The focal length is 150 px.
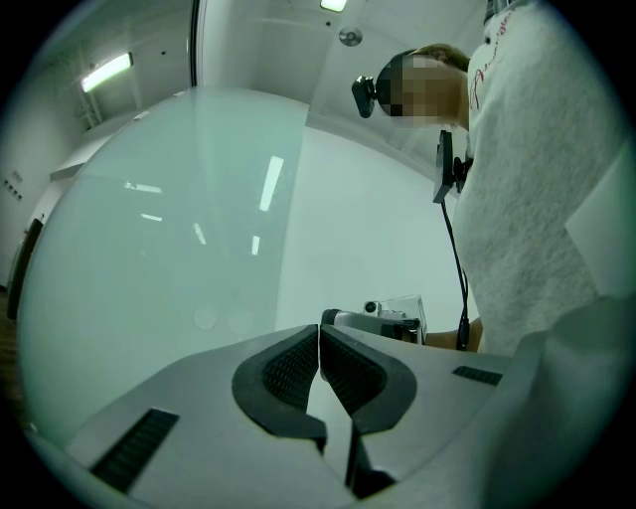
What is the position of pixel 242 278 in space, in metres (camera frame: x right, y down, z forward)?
(-0.257, 0.085, 0.479)

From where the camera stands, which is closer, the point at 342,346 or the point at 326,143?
the point at 342,346

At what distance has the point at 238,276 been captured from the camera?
0.477 metres

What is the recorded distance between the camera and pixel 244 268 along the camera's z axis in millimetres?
494

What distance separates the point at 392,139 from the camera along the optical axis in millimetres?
1243

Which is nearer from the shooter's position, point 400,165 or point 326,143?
point 326,143

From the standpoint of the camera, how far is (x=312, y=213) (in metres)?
0.690

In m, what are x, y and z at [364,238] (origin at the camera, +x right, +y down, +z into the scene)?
(0.230, -0.079, 0.727)

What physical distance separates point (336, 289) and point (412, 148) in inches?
68.70

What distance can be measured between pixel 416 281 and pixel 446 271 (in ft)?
1.231

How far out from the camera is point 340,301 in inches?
22.36

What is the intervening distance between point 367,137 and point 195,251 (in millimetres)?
1607

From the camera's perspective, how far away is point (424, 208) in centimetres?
106.5

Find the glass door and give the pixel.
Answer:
(170, 240)

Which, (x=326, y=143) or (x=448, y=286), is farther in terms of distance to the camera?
(x=326, y=143)

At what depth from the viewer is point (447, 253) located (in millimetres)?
951

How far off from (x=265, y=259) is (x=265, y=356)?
1.628ft

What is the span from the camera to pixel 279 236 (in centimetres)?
58.4
